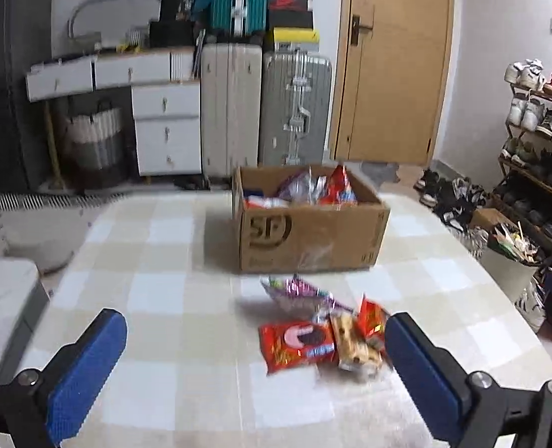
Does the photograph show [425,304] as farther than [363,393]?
Yes

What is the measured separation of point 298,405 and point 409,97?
2.930 metres

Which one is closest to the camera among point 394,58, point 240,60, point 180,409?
point 180,409

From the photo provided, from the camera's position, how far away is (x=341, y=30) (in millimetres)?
2136

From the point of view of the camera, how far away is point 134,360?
324 millimetres

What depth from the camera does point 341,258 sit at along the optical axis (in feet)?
1.660

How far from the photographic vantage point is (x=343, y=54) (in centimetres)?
225.4

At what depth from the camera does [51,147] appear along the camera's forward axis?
5.866 feet

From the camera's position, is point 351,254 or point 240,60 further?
point 240,60

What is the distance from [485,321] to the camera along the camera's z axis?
0.421 m

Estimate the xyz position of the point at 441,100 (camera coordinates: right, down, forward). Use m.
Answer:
(1.684, -1.227, 2.622)

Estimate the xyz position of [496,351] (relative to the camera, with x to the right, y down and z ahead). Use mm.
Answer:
(349, 197, 363)

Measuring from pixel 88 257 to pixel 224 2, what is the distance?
1.659m

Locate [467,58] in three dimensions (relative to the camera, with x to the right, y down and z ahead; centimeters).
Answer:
(185.9, -156.3, 222.1)

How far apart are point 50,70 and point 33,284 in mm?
1623

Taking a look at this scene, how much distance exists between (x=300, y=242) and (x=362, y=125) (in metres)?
2.474

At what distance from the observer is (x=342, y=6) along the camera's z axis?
6.583 ft

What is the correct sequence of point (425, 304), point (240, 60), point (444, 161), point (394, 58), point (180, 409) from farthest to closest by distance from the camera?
point (444, 161) > point (394, 58) > point (240, 60) > point (425, 304) > point (180, 409)

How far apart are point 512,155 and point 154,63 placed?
2.358 meters

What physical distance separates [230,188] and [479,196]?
1912 mm

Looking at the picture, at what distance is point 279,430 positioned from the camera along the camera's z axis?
27.3 centimetres

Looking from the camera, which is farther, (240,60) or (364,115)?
(364,115)

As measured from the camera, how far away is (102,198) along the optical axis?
1766mm
